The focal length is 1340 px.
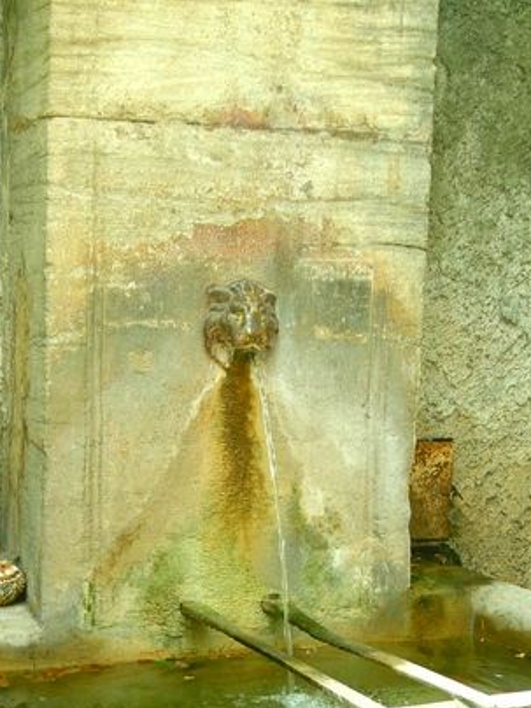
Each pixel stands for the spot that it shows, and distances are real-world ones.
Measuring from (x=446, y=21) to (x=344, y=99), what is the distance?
813mm

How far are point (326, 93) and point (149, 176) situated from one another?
21.4 inches

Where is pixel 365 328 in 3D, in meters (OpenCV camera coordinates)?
(0.27, -0.07, 3.70)

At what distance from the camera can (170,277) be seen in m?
3.48

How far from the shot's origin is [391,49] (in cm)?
369

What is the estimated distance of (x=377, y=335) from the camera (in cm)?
372

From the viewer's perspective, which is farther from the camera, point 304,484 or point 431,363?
point 431,363

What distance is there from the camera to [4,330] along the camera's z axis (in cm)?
385

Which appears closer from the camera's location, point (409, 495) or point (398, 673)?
point (398, 673)

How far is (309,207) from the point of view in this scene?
362 centimetres

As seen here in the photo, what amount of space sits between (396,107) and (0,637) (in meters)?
1.75

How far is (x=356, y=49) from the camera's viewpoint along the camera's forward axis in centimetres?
366

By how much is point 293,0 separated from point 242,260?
69 centimetres

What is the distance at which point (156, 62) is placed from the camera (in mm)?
3446

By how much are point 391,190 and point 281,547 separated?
1019mm

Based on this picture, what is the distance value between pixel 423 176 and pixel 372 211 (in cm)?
18

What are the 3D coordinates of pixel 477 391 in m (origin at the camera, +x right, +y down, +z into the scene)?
(0.69, 0.12, 4.40)

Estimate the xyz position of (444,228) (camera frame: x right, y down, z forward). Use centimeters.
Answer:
(56, -39, 431)

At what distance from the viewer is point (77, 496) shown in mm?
3388

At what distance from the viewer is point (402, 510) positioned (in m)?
3.79

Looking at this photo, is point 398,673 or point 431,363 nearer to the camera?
point 398,673
